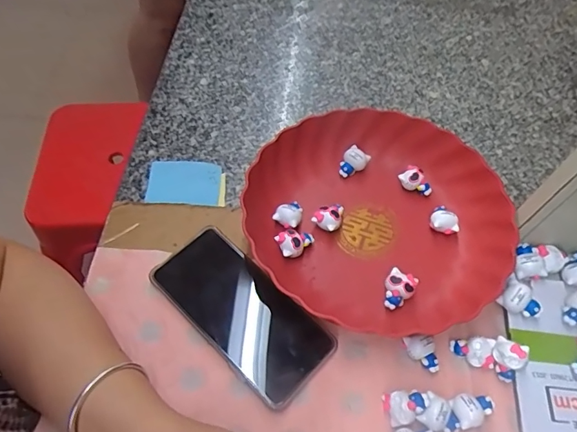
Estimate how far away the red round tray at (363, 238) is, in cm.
43.1
